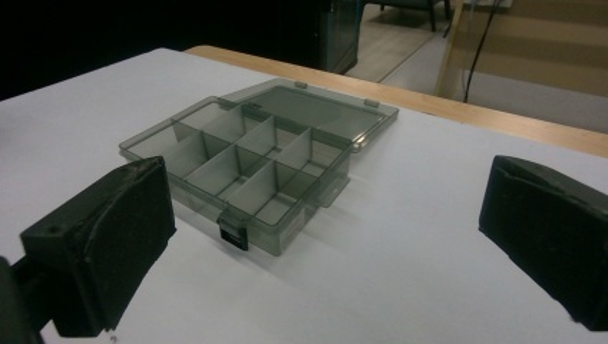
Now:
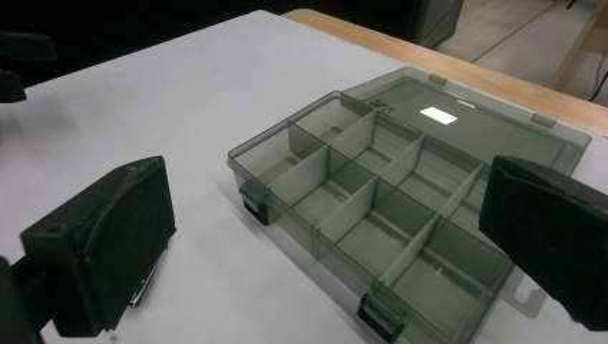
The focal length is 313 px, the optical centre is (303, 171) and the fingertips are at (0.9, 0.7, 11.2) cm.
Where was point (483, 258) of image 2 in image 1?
[304, 185]
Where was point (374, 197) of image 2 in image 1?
[239, 163]
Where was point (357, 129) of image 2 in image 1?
[226, 119]
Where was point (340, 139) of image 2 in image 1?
[212, 127]
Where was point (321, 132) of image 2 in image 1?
[201, 126]
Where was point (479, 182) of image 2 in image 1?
[315, 144]
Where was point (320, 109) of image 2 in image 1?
[200, 111]
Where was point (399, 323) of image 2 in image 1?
[240, 227]
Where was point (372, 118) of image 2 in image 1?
[238, 111]
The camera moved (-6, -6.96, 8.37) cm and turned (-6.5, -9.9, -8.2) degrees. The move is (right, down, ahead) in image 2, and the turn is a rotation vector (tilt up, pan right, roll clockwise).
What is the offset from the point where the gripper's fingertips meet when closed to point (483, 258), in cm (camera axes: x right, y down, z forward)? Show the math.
Same point in image 1: (304, 185)
Lens distortion: small
With the camera's turn undone = (304, 185) rotated by (6.5, 9.9, 8.2) degrees = (359, 153)
Parallax in x = 359 − 483 = -124 px
Pixels from centre = 359 − 303 = 56 px
Depth = (focal length × move right − pixels from centre × move ahead) / parallax = (313 × (-6) − 56 × 8.37) / (-124) = (-1878 − 468.72) / (-124) = -2346.72 / (-124) = 18.9 cm
Right of the camera ≈ 11.0 cm
Down from the camera ≈ 5.3 cm
From the fingertips = (right, down, depth) − fingertips = (11.0, 5.3, 18.9) − (0.9, 0.7, 11.2) = (10.1, 4.6, 7.7) cm
Between the fingers? no
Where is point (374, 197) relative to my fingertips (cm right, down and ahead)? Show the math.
Same point in image 1: (239, 163)
Lens distortion: small
With the camera's turn undone = (239, 163) rotated by (6.5, 9.9, 8.2) degrees = (298, 123)
Parallax in x = 298 − 374 = -76 px
Pixels from centre = 298 − 303 = -5 px
Depth = (focal length × move right − pixels from centre × move ahead) / parallax = (313 × (-6) − (-5) × 8.37) / (-76) = (-1878 − (-41.85)) / (-76) = -1836.15 / (-76) = 24.2 cm
Right of the camera = (x − centre x) × depth / focal length = (374 − 303) × 24.2 / 313 = 5.5 cm
Down from the camera = (y − centre y) × depth / focal length = (197 − 171) × 24.2 / 313 = 2.0 cm
From the fingertips = (right, down, depth) − fingertips = (5.5, 2.0, 24.2) − (0.9, 0.7, 11.2) = (4.6, 1.3, 13.0) cm
Between the fingers? no
